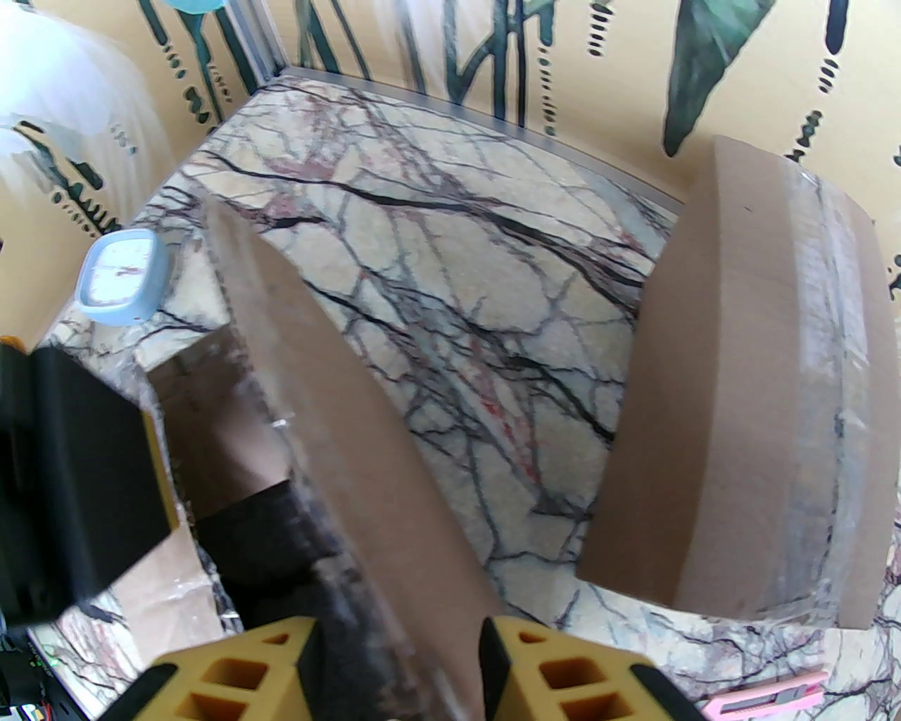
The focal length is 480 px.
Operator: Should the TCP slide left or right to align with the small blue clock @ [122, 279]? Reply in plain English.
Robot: To line up with the small blue clock @ [122, 279], the gripper must shift left.
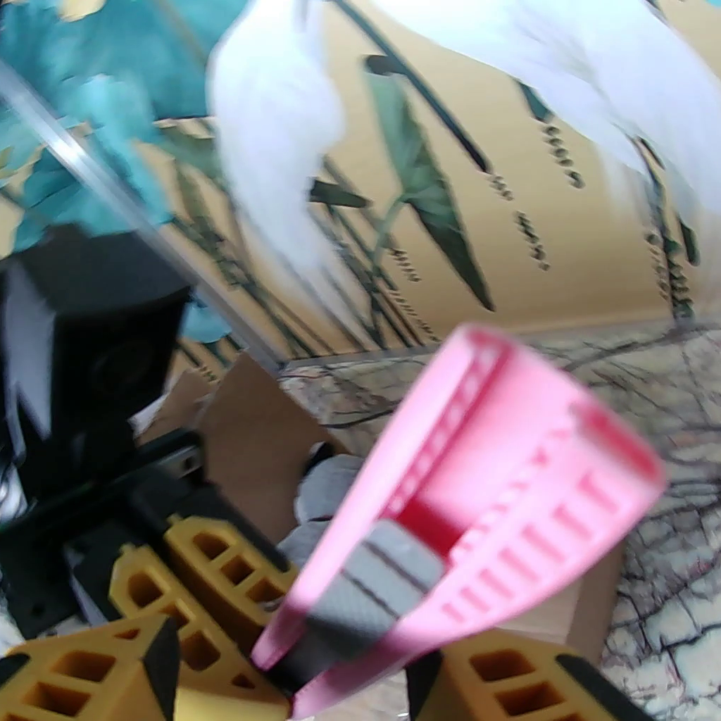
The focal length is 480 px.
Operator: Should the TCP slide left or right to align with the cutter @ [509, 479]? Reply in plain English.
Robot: To line up with the cutter @ [509, 479], the gripper must shift right.
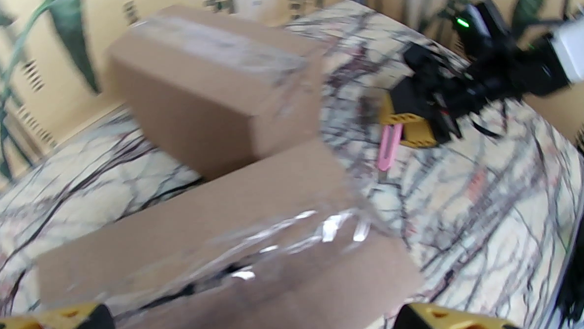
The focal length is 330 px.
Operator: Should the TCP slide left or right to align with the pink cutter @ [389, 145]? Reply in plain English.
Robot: To line up with the pink cutter @ [389, 145], the gripper must shift right.
